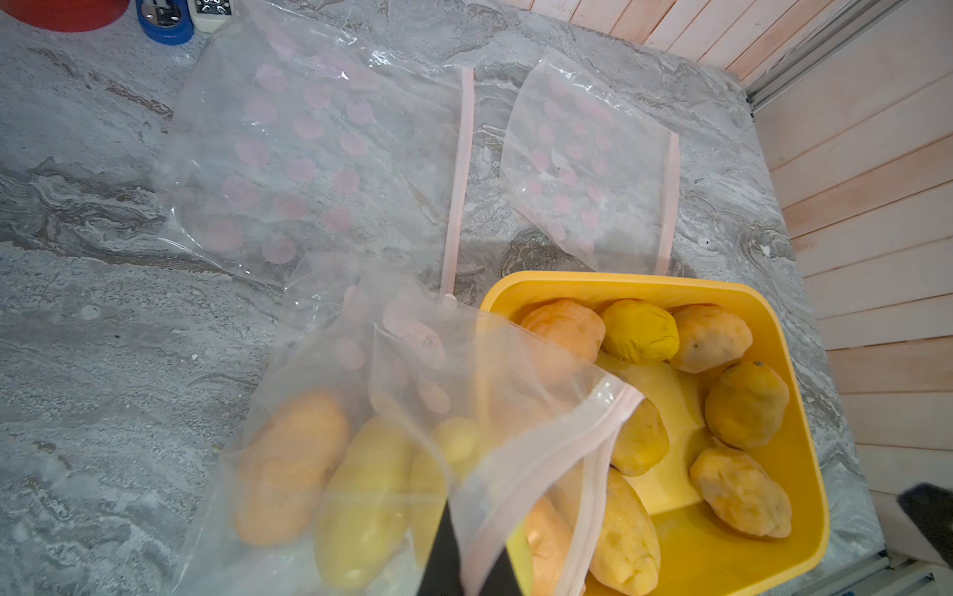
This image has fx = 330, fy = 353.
Query: What gripper opening do I need for the yellow potato near (746, 497)? Tell me briefly.
Result: roughly 5.9 cm
Query: distance between the yellow tray near (713, 561) and the yellow potato near (746, 497)? Tell me briefly.
Result: Straight line: 6.3 cm.
